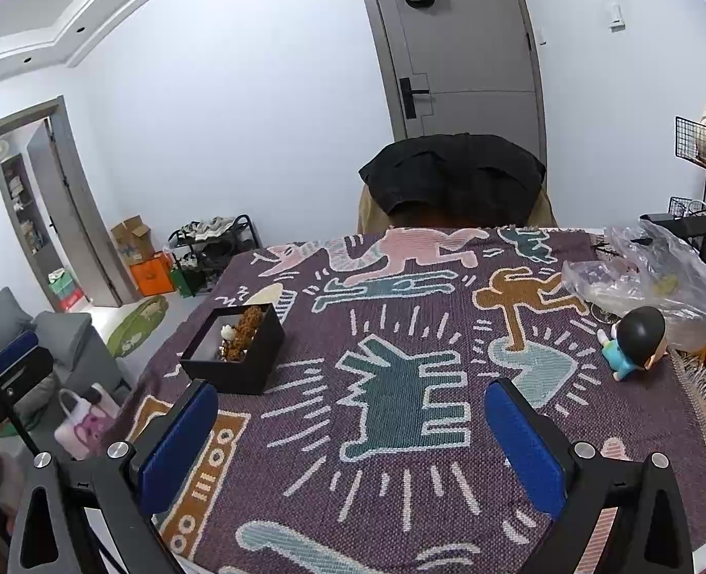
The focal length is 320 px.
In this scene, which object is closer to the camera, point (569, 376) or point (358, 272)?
point (569, 376)

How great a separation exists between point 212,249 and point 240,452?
197.7 cm

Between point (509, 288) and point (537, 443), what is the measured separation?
422 millimetres

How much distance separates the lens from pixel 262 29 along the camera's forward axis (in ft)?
4.365

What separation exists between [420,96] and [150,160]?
1.920 metres

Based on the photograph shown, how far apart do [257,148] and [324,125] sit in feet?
1.478

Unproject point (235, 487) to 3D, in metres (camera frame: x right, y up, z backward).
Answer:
(-0.120, -0.204, -0.262)

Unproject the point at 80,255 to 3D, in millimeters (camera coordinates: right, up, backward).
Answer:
(-2635, 322, -2226)

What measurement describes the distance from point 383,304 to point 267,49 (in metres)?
1.758

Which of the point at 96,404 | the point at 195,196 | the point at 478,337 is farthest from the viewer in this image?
the point at 195,196

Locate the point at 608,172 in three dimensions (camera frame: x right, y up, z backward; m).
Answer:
(1.000, 0.452, -0.882)

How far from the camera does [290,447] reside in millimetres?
298

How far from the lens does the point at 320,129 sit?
1.670 metres

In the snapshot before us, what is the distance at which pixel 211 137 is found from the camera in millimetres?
1756

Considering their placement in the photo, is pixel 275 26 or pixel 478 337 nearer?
pixel 478 337

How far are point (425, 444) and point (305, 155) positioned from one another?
180.7 cm

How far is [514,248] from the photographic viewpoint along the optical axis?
53.0 cm

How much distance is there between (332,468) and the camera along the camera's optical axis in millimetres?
272

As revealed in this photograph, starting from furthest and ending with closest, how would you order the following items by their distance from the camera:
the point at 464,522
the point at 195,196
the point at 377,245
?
the point at 195,196
the point at 377,245
the point at 464,522

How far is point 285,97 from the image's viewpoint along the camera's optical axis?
1.577 meters

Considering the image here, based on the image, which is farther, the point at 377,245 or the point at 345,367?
the point at 377,245

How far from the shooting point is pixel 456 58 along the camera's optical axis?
130.6cm

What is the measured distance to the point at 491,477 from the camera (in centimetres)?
22.7
